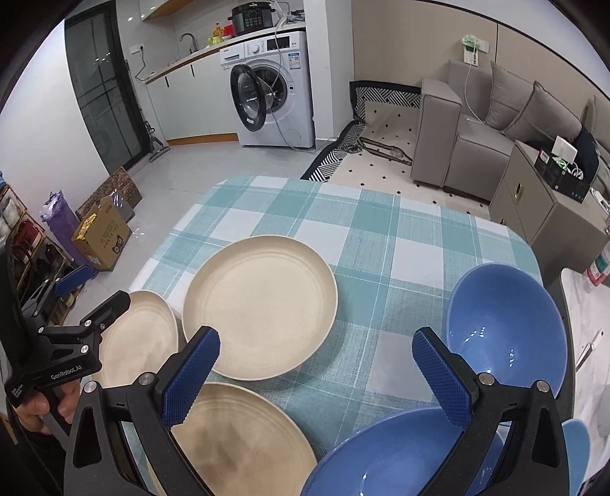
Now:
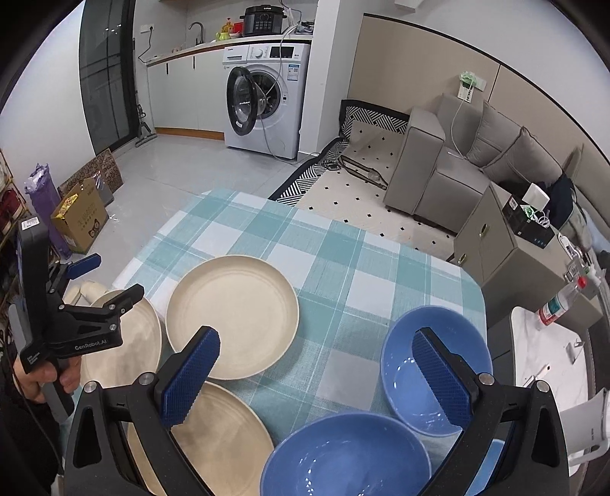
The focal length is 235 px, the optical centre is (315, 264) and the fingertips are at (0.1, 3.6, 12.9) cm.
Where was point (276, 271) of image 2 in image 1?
[306, 248]
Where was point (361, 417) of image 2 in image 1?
[420, 414]
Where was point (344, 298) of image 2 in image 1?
[388, 271]
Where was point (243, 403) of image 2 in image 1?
[275, 406]
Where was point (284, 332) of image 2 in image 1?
[321, 317]
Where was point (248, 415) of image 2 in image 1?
[282, 421]
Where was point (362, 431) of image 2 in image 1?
[424, 430]
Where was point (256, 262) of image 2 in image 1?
[281, 241]
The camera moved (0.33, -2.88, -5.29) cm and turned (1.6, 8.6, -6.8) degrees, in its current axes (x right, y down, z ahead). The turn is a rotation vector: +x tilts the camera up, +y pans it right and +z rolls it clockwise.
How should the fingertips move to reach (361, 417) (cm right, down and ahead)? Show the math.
Same point in image 1: (420, 414)
Lens distortion: too large to triangulate
Depth by eye ≈ 18.9 cm
Right of the camera ≈ 4.4 cm
Down from the camera ≈ 14.9 cm
Offset = (right, down, depth) - fingertips = (4.4, 14.9, 18.9) - (0.1, 3.6, 12.9) = (4.3, 11.3, 6.0) cm
Between the fingers? no
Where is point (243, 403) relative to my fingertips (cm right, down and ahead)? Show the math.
Same point in image 1: (275, 406)
Lens distortion: too large to triangulate
Depth by eye ≈ 22.9 cm
Right of the camera ≈ -8.4 cm
Down from the camera ≈ 16.2 cm
Offset = (right, down, depth) - fingertips = (-8.4, 16.2, 22.9) - (0.1, 3.6, 12.9) = (-8.5, 12.6, 10.0) cm
Between the fingers? no
